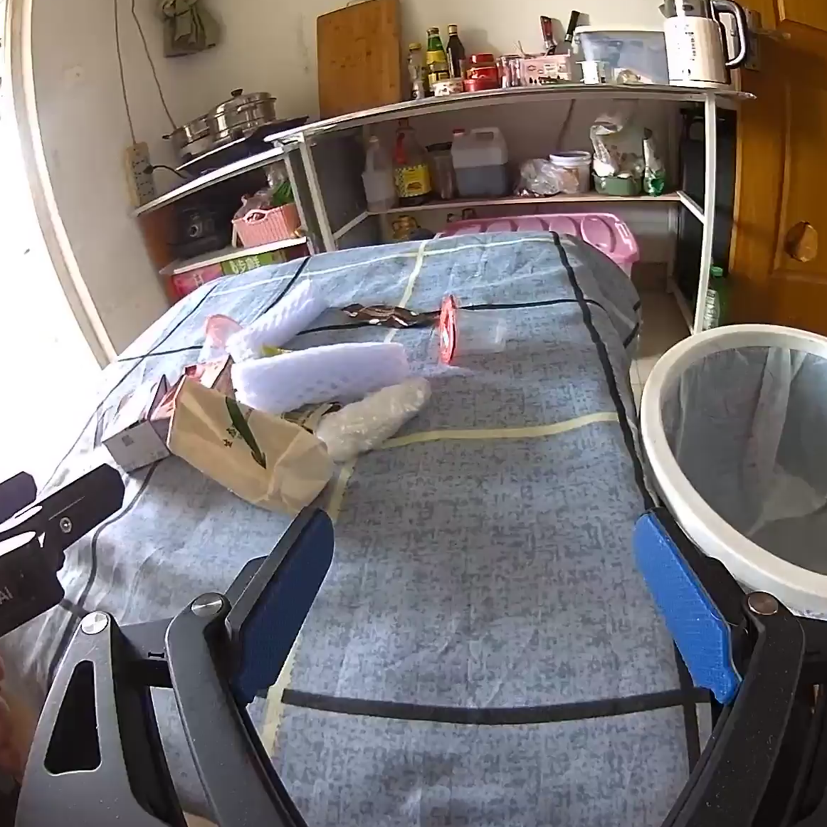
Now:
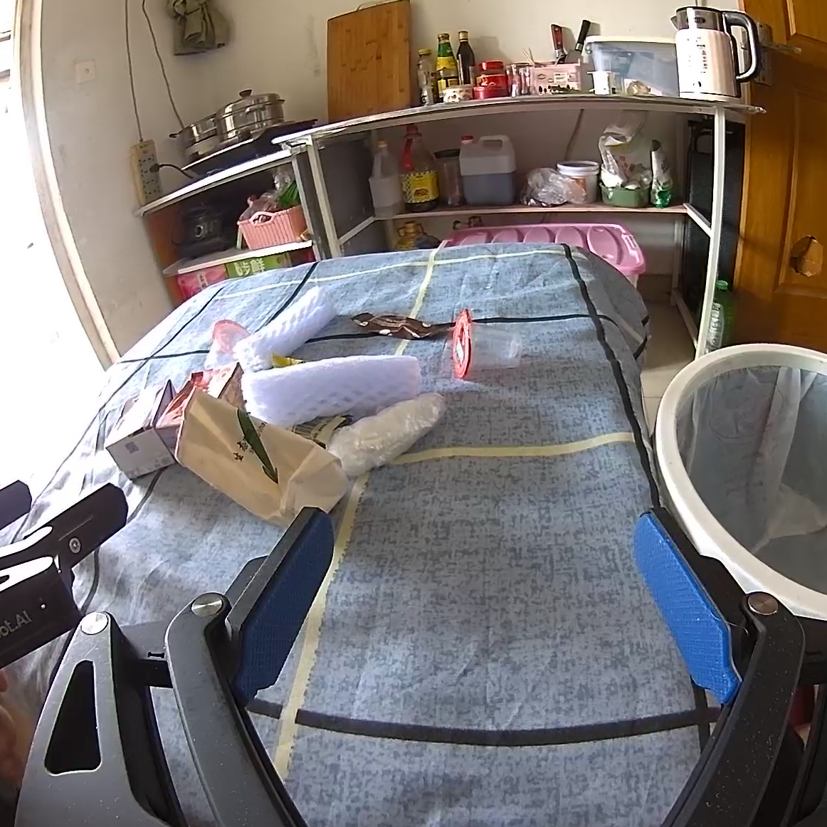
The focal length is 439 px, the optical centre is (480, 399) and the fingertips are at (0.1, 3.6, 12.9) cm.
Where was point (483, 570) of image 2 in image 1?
[465, 548]
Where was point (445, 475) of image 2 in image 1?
[430, 457]
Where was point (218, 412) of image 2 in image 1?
[207, 400]
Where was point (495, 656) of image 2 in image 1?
[477, 634]
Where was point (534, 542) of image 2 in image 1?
[516, 520]
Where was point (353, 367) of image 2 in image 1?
[340, 355]
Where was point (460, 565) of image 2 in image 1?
[442, 544]
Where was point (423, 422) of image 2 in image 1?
[408, 406]
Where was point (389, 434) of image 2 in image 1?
[374, 419]
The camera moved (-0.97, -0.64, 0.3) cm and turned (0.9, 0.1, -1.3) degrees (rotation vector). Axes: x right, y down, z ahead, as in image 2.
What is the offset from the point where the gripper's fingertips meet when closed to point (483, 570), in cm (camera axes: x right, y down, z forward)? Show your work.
Match in image 1: (465, 548)
Lens distortion: small
With the camera's turn undone = (465, 548) rotated by (-0.9, -0.1, 1.3) degrees = (461, 555)
Shift in x = 461 - 483 = -22 px
Pixels from centre = 461 - 480 = -19 px
Depth = (focal length · move right - pixels from centre · move ahead) / shift = (439 · (-0.97) - (-19) · 0.3) / (-22) = (-425.83 - (-5.7)) / (-22) = -420.13 / (-22) = 19.1 cm
Right of the camera ≈ 0.1 cm
Down from the camera ≈ 7.8 cm
From the fingertips = (right, down, depth) - fingertips = (0.1, 7.8, 19.1) - (0.1, 3.6, 12.9) = (0.0, 4.2, 6.2) cm
Would closing now pinch that exact spot? no
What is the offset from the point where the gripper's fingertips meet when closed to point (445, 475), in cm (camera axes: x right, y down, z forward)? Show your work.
Match in image 1: (430, 457)
Lens distortion: small
With the camera's turn undone = (430, 457) rotated by (-0.9, -0.1, 1.3) degrees = (428, 463)
Shift in x = 428 - 445 = -17 px
Pixels from centre = 428 - 480 = -52 px
Depth = (focal length · move right - pixels from centre · move ahead) / shift = (439 · (-0.97) - (-52) · 0.3) / (-17) = (-425.83 - (-15.6)) / (-17) = -410.23 / (-17) = 24.1 cm
Right of the camera = (x - centre x) · depth / focal length = (445 - 480) · 24.1 / 439 = -1.9 cm
Down from the camera = (y - centre y) · depth / focal length = (475 - 399) · 24.1 / 439 = 4.2 cm
From the fingertips = (right, down, depth) - fingertips = (-1.9, 4.2, 24.1) - (0.1, 3.6, 12.9) = (-2.0, 0.6, 11.2) cm
Would closing now pinch that exact spot? no
